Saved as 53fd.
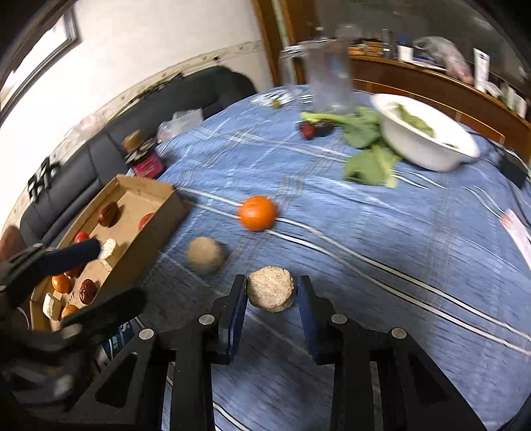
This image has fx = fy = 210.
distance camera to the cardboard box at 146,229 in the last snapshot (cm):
17.2
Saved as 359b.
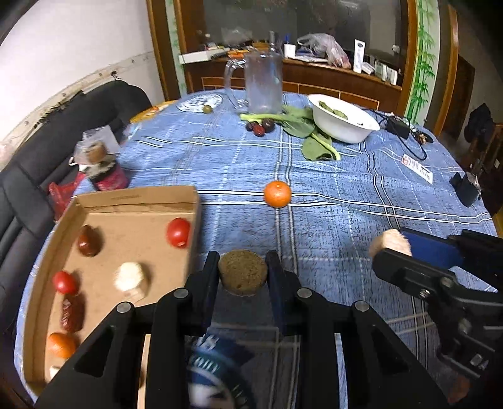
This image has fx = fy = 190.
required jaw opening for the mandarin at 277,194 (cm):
3.2
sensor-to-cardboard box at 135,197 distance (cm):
21.2
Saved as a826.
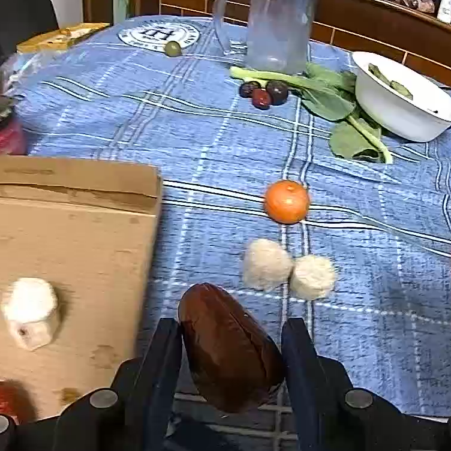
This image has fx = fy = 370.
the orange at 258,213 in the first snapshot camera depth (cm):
17.2
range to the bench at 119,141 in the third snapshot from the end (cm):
78.6
